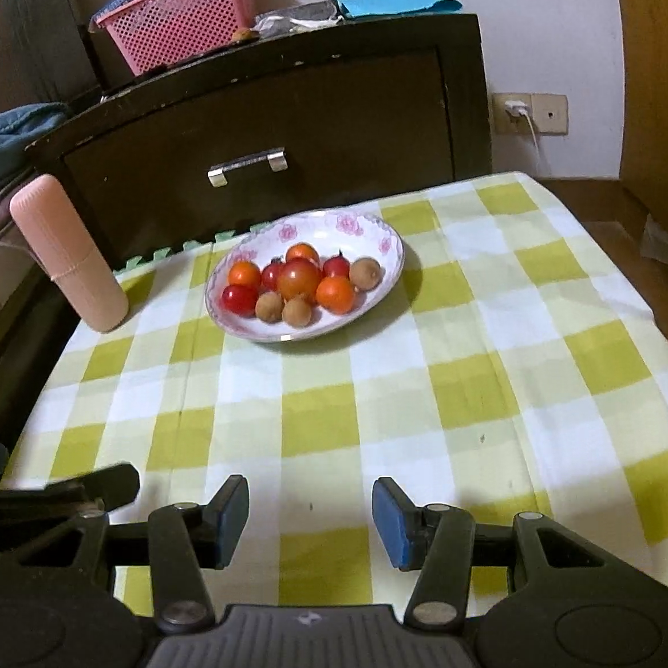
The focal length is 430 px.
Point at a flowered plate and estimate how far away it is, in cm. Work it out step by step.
Pixel: (335, 231)
Opposite edges: (206, 304), (402, 248)
Size in the image = sqrt((402 - 206)^2 + (304 - 248)^2) = 204 px
Actual size ≈ 17.8 cm
Depth = focal length * actual size / size in the image = 430 * 17.8 / 204 = 37.5 cm
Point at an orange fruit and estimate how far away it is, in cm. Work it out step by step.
Pixel: (335, 293)
Opposite edges: (315, 295), (355, 295)
Size in the image = 355 - 315 = 40 px
Actual size ≈ 3.2 cm
Depth = focal length * actual size / size in the image = 430 * 3.2 / 40 = 34.4 cm
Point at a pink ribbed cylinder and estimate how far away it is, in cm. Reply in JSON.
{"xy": [42, 210], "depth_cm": 31.5}
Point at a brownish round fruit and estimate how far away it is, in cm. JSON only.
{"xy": [363, 272], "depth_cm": 34.2}
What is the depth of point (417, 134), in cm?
38.8
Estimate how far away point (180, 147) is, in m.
0.41
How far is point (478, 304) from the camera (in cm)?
32.4
